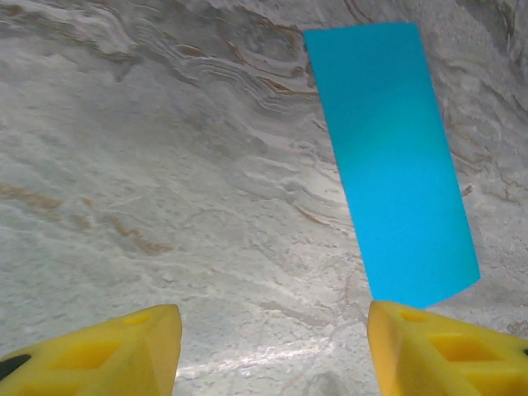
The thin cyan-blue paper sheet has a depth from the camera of 22.4 cm.
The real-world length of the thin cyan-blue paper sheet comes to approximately 20.2 cm.
